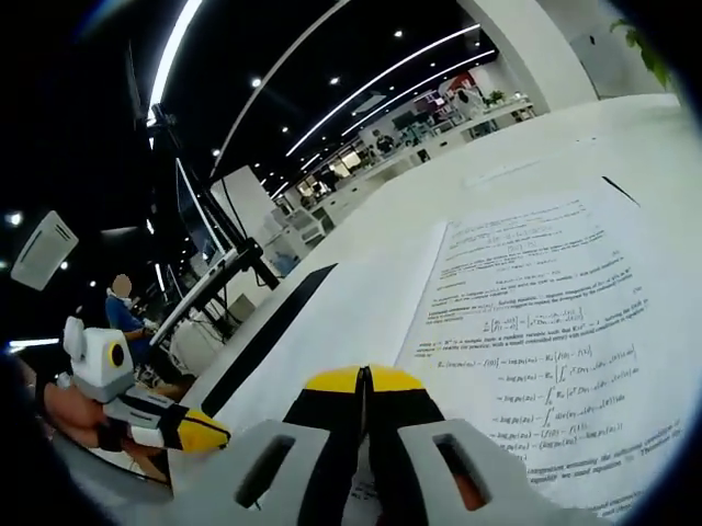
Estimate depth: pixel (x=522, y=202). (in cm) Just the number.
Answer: 18.4
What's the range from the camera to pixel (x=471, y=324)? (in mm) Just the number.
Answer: 118
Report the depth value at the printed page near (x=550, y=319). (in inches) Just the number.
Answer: 3.3
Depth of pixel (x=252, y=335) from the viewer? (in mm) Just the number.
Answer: 352
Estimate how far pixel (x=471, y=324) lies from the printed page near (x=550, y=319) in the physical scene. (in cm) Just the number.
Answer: 4.7
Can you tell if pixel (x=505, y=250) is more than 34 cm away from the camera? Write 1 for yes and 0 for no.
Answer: 0
